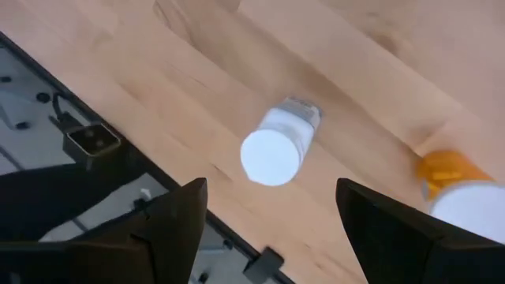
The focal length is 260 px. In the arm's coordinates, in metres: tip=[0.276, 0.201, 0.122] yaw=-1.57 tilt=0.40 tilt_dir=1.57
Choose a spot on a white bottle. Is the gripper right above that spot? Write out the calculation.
White bottle: pixel (276, 145)
Where the gripper would land: (300, 147)
Gap right in the picture ≈ -0.013 m
Gap up in the picture ≈ 0.001 m
Picture right, in the arm's axes = (cos(yaw), sin(yaw)) = (cos(-1.57), sin(-1.57)) = (0.001, -1.000)
Picture up, in the arm's axes = (-sin(yaw), cos(yaw)) = (1.000, 0.001)
Move = gap right · picture right + gap up · picture up = -0.013 · (0.001, -1.000) + 0.001 · (1.000, 0.001) = (0.001, 0.013) m
New position = tip + move = (0.276, 0.201) + (0.001, 0.013) = (0.277, 0.214) m
Length of the move = √(0.001² + 0.013²) = 0.013 m
Lined up (within 0.02 m)? 0.013 < 0.02, so yes
